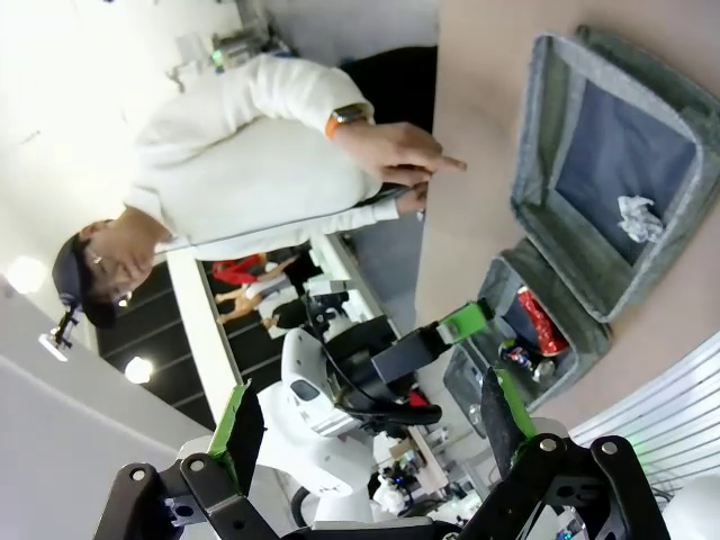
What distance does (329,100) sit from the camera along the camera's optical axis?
0.592 m

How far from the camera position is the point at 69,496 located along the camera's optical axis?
138.0cm

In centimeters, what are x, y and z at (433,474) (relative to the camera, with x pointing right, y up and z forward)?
(46.9, -119.4, 231.4)

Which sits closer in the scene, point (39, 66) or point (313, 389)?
point (313, 389)

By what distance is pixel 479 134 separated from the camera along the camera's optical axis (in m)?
0.639

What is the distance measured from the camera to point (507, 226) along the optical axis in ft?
2.248

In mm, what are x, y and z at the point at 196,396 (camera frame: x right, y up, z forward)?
(-2340, -1692, 5513)

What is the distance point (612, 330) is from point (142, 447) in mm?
2861

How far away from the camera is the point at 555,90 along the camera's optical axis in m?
0.396

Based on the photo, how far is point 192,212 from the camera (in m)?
0.782

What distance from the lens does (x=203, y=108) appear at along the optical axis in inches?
26.90

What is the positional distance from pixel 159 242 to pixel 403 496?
227.3 cm

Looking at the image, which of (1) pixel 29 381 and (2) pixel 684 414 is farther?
(1) pixel 29 381

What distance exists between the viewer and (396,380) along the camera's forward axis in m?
0.388

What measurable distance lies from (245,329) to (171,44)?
488.6cm

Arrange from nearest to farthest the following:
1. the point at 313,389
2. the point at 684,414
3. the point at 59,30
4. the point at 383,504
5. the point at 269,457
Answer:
the point at 313,389, the point at 269,457, the point at 684,414, the point at 383,504, the point at 59,30

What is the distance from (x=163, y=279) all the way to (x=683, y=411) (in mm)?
6349
